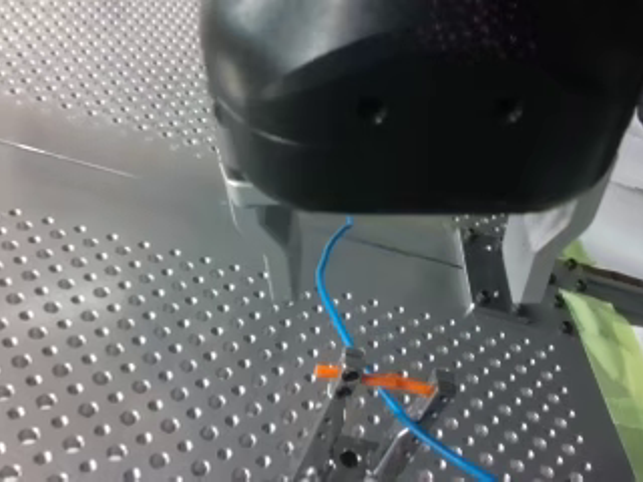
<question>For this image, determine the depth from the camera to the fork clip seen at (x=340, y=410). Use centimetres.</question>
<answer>Around 16.6cm</answer>
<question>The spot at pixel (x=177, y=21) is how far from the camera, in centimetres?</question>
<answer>Around 69.6cm</answer>
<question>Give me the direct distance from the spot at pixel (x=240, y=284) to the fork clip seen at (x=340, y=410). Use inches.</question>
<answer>Around 9.8in</answer>
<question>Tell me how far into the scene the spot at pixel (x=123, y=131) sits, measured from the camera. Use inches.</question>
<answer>Around 19.9in</answer>
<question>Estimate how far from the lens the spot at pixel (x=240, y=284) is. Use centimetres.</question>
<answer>Around 40.7cm</answer>
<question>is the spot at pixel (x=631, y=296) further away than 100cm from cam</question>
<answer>No</answer>
